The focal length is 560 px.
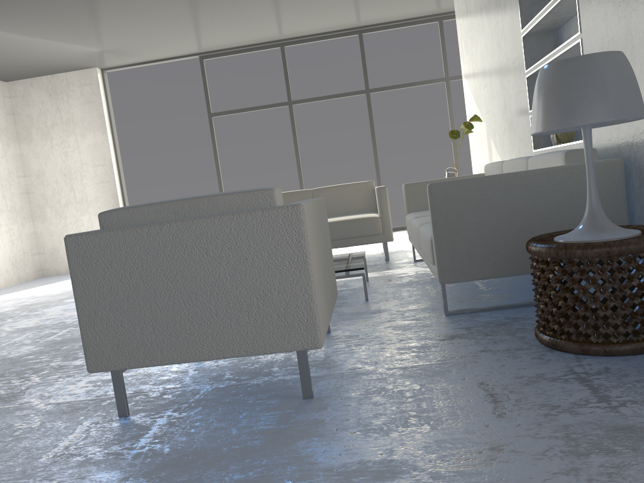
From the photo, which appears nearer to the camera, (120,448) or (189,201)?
(120,448)

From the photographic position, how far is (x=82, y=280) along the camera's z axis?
67.2 inches

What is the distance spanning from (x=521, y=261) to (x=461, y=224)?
302 millimetres

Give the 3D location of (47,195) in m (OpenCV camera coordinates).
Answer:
(-3.49, -0.58, 7.10)

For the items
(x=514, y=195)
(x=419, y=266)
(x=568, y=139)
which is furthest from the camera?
(x=419, y=266)

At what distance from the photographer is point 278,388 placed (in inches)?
72.2

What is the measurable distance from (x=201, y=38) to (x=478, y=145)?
330 cm

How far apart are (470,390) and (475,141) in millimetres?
4215

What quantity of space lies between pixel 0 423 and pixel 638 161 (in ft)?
8.34

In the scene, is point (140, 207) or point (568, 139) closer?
point (140, 207)

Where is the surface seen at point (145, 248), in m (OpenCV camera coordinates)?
(-0.53, 0.02, 1.68)

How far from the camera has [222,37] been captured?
635cm

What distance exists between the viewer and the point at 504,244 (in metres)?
2.37

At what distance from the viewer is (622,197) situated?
7.57 feet

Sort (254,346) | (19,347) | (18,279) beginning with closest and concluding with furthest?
(254,346)
(19,347)
(18,279)

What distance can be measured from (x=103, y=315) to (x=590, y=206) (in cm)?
161

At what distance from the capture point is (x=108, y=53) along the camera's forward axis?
6360 mm

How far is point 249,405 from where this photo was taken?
171cm

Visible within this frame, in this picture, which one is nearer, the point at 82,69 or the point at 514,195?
the point at 514,195

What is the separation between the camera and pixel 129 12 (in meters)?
5.18

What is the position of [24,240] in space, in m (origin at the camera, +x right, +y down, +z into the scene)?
(-3.71, -0.01, 6.97)

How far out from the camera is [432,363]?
6.13ft

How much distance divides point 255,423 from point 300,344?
26cm
